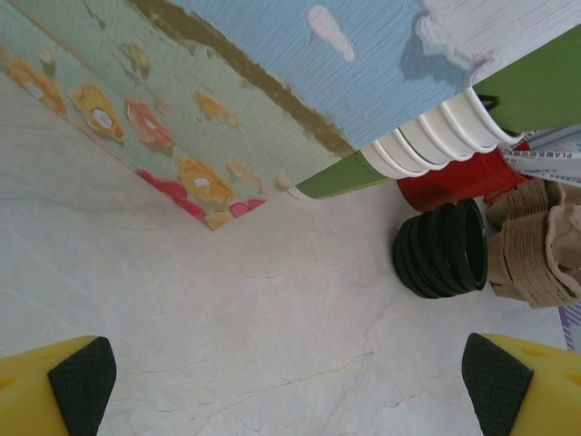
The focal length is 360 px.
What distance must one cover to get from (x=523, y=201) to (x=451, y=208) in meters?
0.213

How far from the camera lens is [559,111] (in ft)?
0.564

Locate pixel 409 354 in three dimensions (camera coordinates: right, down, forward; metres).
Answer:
(0.125, 0.137, 0.357)

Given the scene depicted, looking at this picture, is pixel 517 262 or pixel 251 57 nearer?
pixel 251 57

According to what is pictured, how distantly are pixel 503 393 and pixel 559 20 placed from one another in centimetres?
9.4

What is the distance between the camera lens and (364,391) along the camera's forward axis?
1.016 feet

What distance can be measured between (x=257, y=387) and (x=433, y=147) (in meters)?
0.201

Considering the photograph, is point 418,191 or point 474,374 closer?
point 474,374

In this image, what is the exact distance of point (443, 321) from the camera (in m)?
0.406

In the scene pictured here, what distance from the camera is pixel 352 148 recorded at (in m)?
0.154

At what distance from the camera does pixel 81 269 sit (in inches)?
8.25

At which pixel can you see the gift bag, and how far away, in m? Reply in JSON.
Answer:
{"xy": [273, 82], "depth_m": 0.140}

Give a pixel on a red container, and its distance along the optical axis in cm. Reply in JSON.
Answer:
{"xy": [463, 177], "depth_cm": 37.4}

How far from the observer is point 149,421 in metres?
0.208

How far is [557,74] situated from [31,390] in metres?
0.211

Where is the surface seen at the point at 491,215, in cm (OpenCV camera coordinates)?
(31.2, -0.5, 53.6)

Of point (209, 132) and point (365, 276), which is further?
point (365, 276)

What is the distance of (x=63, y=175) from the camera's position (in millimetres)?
217

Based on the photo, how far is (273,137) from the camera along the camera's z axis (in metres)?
0.166
